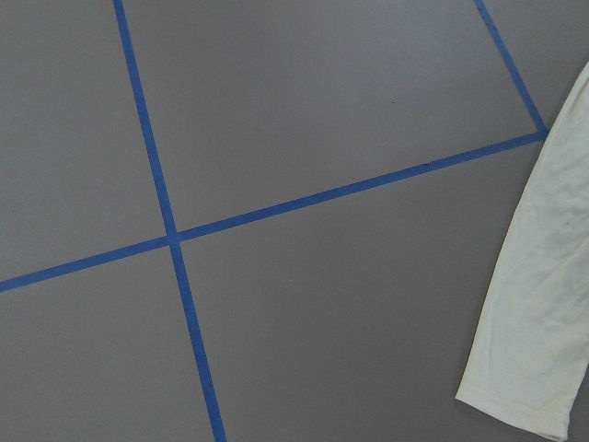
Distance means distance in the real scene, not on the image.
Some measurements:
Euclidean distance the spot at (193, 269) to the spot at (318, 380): 15.5 centimetres
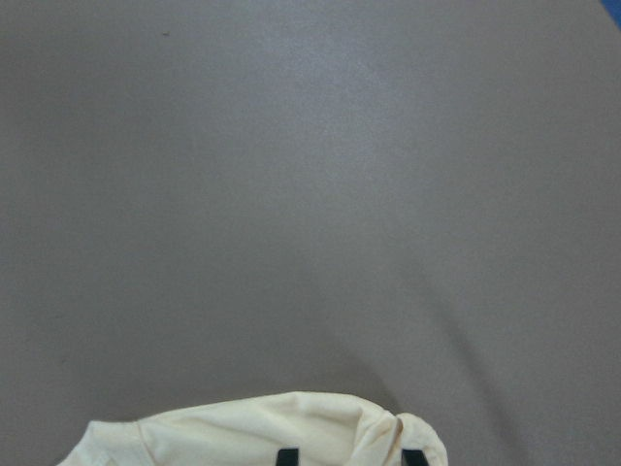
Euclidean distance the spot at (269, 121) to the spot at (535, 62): 13.9 centimetres
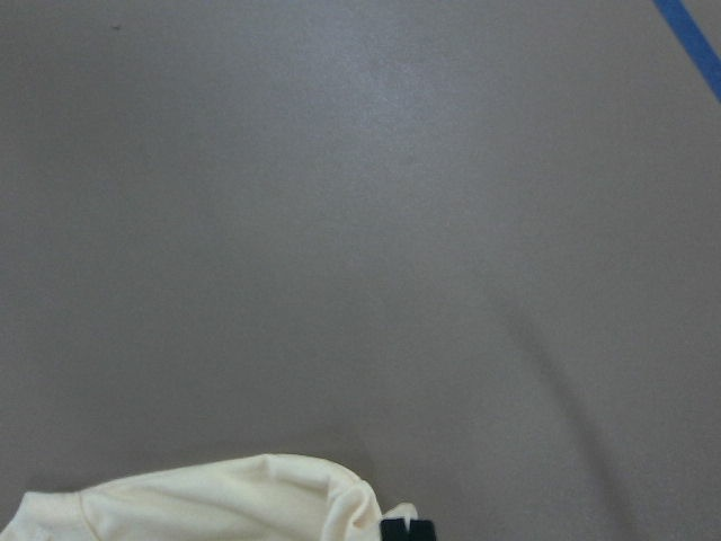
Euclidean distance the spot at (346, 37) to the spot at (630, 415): 19.3 centimetres
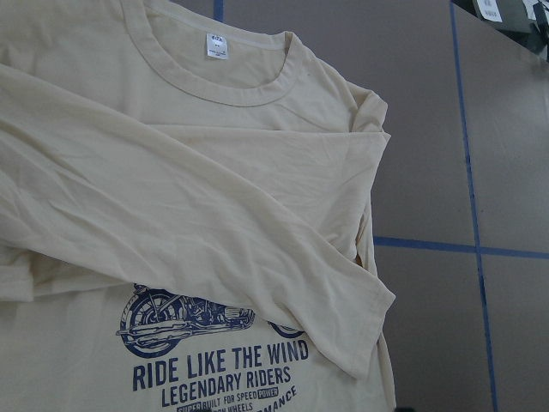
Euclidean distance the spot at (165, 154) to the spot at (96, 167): 5.4 centimetres
